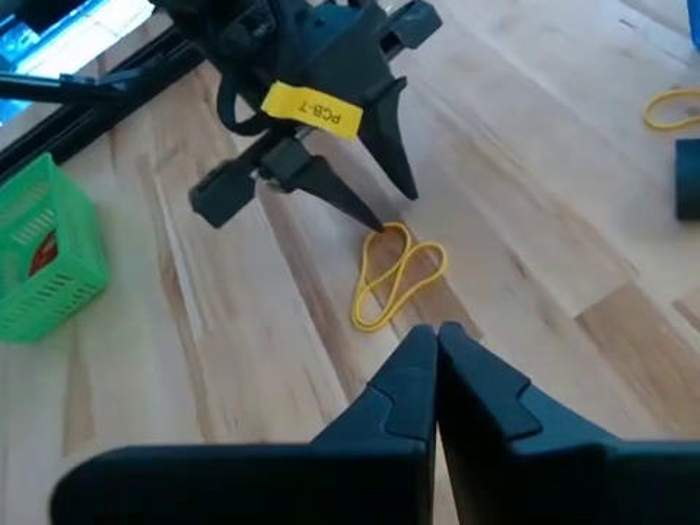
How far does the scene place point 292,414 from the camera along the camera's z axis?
0.293 meters

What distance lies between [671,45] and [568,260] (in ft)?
0.560

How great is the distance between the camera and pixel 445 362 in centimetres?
8.2

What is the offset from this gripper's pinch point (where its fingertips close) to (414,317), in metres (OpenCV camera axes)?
(0.019, 0.015, 0.179)

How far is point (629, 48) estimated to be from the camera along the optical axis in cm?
30.6

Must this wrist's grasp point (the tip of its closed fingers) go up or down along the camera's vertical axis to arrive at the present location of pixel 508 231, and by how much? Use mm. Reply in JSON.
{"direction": "up", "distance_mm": 38}

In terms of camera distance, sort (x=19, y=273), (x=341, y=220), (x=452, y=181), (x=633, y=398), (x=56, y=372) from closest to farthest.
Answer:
(x=633, y=398)
(x=452, y=181)
(x=341, y=220)
(x=56, y=372)
(x=19, y=273)

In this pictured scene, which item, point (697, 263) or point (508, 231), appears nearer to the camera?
point (697, 263)

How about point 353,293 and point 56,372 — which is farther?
point 56,372

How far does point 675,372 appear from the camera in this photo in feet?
0.694

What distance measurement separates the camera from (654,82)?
286 mm

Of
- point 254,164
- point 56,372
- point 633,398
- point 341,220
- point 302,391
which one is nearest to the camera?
point 633,398

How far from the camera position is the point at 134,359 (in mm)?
373

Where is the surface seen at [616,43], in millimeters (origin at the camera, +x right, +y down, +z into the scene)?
(186, -154, 313)

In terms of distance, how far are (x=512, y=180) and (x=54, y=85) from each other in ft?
1.568

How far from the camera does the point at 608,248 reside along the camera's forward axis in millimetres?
252

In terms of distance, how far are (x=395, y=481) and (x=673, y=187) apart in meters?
0.288

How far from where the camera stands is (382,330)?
292mm

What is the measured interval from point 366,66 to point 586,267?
161 mm

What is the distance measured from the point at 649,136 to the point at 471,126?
0.116 meters

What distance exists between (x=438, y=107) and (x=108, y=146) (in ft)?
1.245

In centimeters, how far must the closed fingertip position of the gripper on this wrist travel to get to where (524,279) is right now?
17.8

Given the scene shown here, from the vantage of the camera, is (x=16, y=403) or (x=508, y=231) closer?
(x=508, y=231)

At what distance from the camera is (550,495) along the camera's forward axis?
0.146 ft

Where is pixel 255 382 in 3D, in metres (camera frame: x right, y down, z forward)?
(-0.060, 0.079, 0.315)

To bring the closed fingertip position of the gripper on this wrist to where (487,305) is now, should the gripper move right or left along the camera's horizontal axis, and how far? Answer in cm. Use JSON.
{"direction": "right", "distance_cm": 6.0}

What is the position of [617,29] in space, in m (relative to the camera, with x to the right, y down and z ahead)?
(0.190, -0.165, 0.317)
